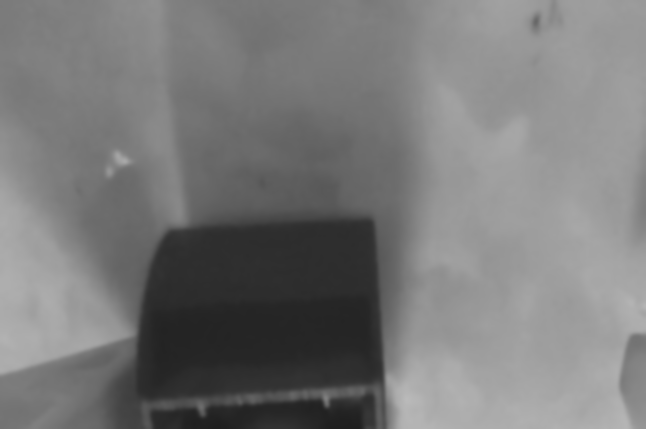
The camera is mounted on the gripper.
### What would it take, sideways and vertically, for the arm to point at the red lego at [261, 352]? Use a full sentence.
To line the gripper up with the red lego at [261, 352], it should move 0.020 metres left and 0.017 metres up.

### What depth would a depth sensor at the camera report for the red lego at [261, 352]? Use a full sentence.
The estimated depth of the red lego at [261, 352] from the camera is 0.074 metres.

